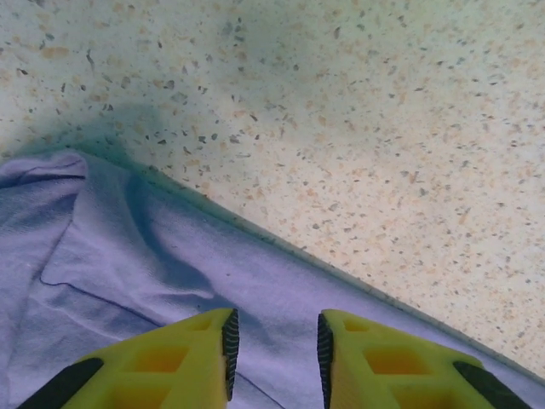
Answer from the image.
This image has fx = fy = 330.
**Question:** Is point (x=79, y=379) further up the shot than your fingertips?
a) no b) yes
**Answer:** a

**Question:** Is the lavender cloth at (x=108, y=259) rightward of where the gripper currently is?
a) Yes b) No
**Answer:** b

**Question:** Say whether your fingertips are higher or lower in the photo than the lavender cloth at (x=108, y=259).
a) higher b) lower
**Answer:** b

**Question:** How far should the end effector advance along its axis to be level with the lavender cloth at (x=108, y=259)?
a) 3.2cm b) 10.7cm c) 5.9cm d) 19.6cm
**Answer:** a

